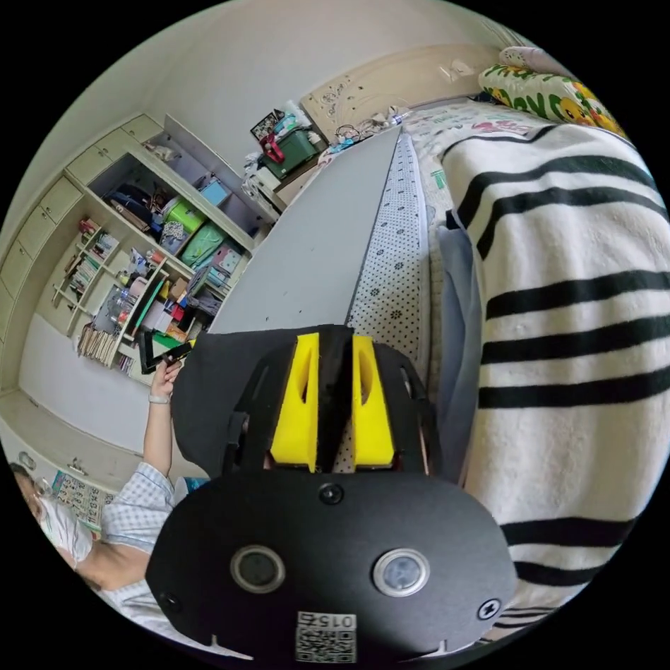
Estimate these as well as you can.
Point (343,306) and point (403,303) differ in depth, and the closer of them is point (403,303).
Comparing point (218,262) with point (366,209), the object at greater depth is point (218,262).
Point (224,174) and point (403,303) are 322.2 cm apart.
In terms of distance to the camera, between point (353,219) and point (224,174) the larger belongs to point (224,174).
